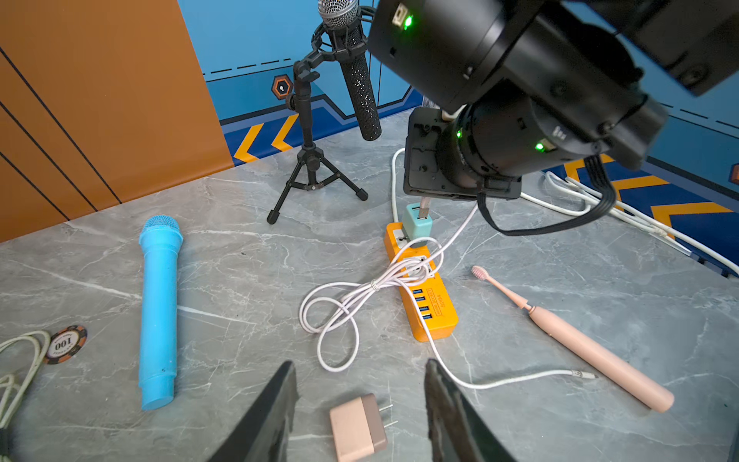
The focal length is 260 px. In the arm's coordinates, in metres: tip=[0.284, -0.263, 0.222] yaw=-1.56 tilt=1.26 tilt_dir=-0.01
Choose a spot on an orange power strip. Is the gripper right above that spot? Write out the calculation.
Orange power strip: at (432, 297)
Going straight down, the gripper lands at: (347, 448)
Gap right in the image ≈ 0.098 m
Gap up in the image ≈ 0.135 m
Image right, in the arm's axes = (cos(yaw), sin(yaw)) = (cos(-1.56), sin(-1.56)) = (0.011, -1.000)
Image up, in the arm's axes = (-sin(yaw), cos(yaw)) = (1.000, 0.011)
Move = gap right × image right + gap up × image up = 0.098 × (0.011, -1.000) + 0.135 × (1.000, 0.011) = (0.136, -0.097) m
Target = tip + move = (0.284, -0.263) + (0.136, -0.097) = (0.420, -0.360) m
Distance to move = √(0.136² + (-0.097)²) = 0.167 m
Lined up (within 0.02 m)? 0.167 ≥ 0.02, so no
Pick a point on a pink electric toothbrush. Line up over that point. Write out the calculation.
Pink electric toothbrush: at (617, 369)
Going straight down, the gripper lands at: (347, 448)
Gap right in the image ≈ 0.293 m
Gap up in the image ≈ 0.064 m
Image right, in the arm's axes = (cos(yaw), sin(yaw)) = (cos(-1.56), sin(-1.56)) = (0.011, -1.000)
Image up, in the arm's axes = (-sin(yaw), cos(yaw)) = (1.000, 0.011)
Move = gap right × image right + gap up × image up = 0.293 × (0.011, -1.000) + 0.064 × (1.000, 0.011) = (0.067, -0.292) m
Target = tip + move = (0.284, -0.263) + (0.067, -0.292) = (0.351, -0.555) m
Distance to move = √(0.067² + (-0.292)²) = 0.300 m
Lined up before the move (within 0.02 m)? 0.300 ≥ 0.02, so no
